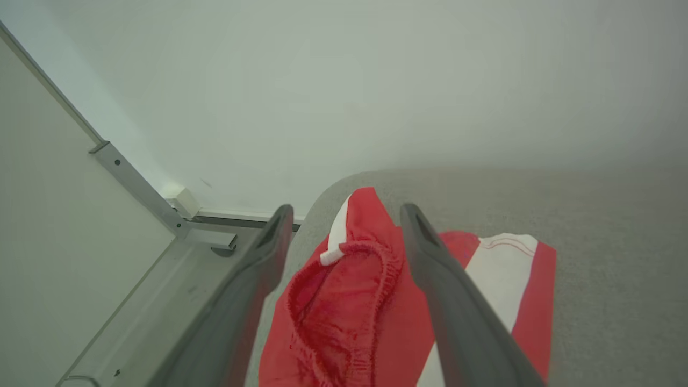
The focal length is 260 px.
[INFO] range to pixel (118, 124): 22.6 inches
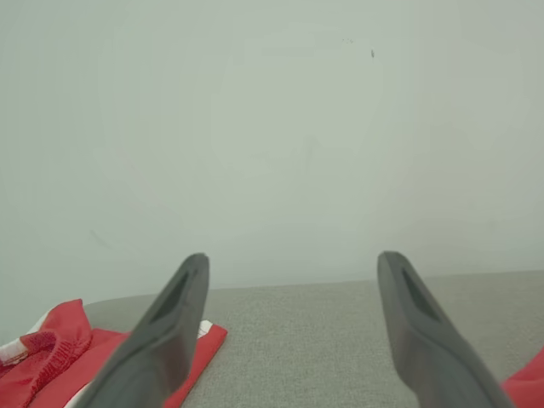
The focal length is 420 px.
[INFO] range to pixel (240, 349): 13.4 inches
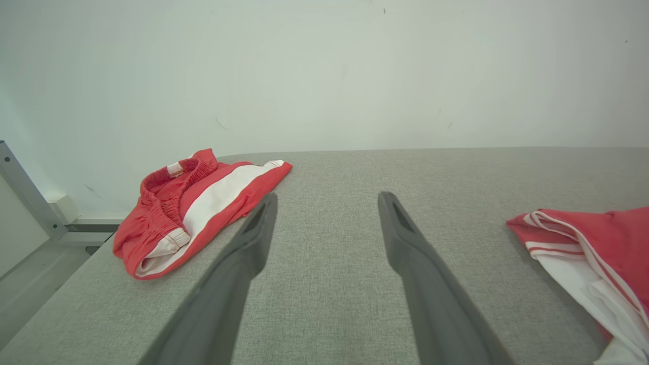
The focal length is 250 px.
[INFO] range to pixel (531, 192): 12.2 inches
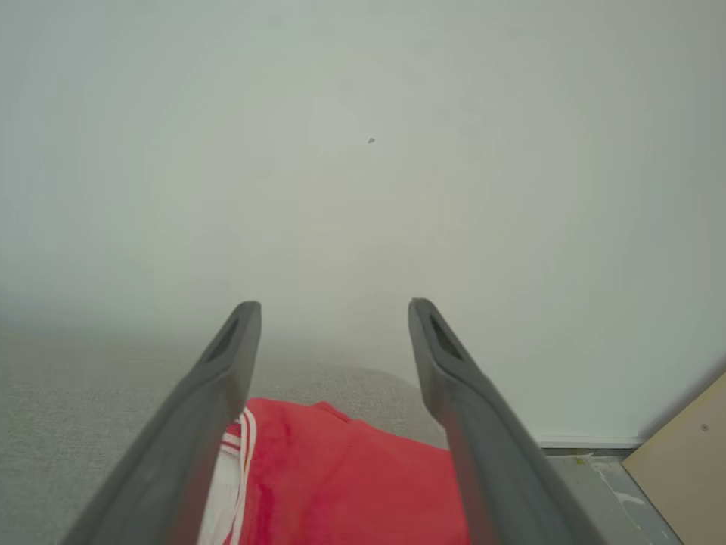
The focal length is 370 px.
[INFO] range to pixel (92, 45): 11.6 inches
